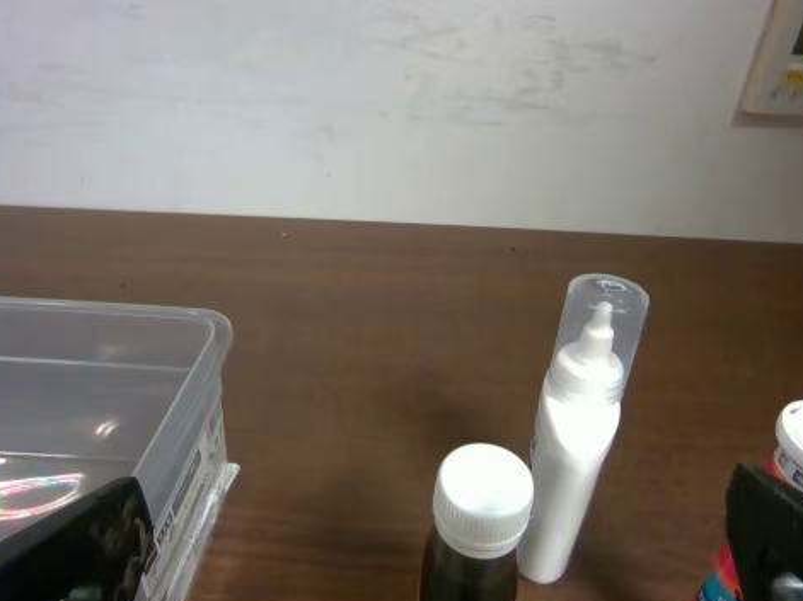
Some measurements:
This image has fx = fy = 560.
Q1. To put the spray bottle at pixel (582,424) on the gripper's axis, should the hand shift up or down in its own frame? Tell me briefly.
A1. Move down.

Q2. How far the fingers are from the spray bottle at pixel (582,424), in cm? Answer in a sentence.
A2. The gap between the jaw tips and the spray bottle at pixel (582,424) is about 13.3 centimeters.

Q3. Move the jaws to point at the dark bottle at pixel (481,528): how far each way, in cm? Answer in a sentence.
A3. To aim the arm at the dark bottle at pixel (481,528), jog it 1.9 centimeters to the right and 5.2 centimeters down.

